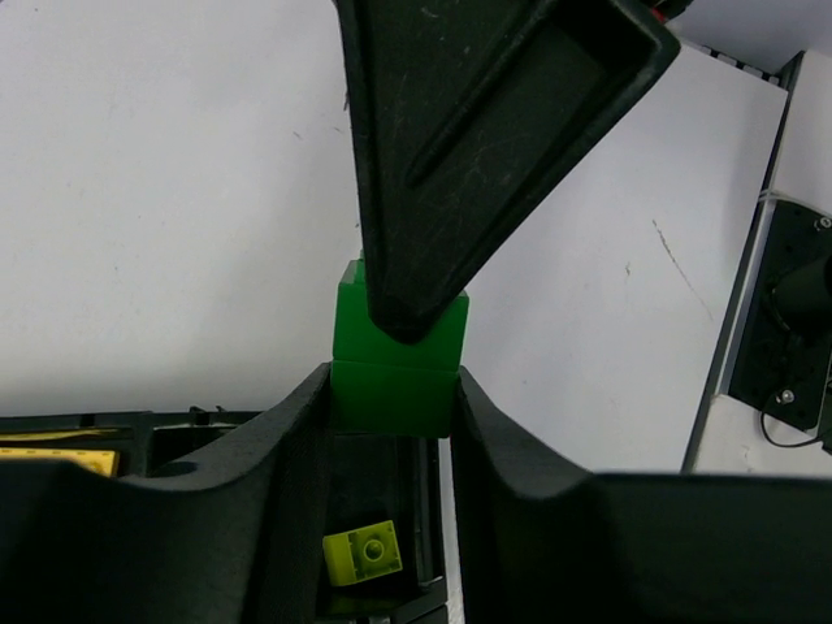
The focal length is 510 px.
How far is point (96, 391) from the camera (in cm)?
36.2
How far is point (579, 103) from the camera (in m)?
0.094
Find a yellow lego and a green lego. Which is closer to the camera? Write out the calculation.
Yellow lego: at (359, 555), depth ≈ 32.6 cm
Green lego: at (394, 386), depth ≈ 12.7 cm
Comparison: 12.7 < 32.6
Closer to the camera: green lego
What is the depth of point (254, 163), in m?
0.427
